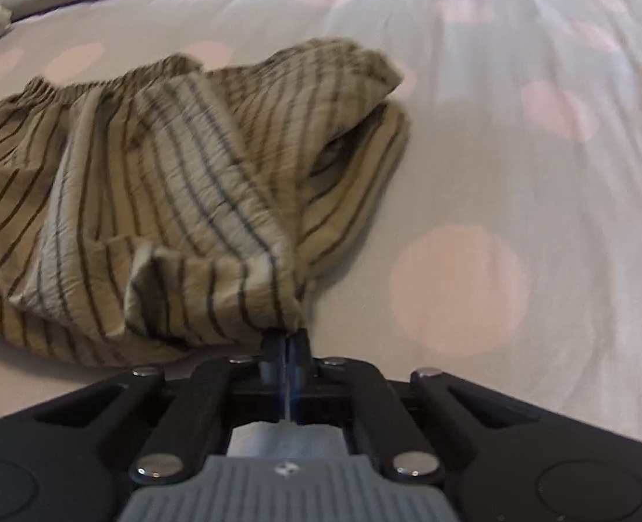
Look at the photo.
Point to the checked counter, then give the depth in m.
Not in frame.
Guess how far the shorts at (92, 191) is from the lens. [m]
Around 0.173 metres.
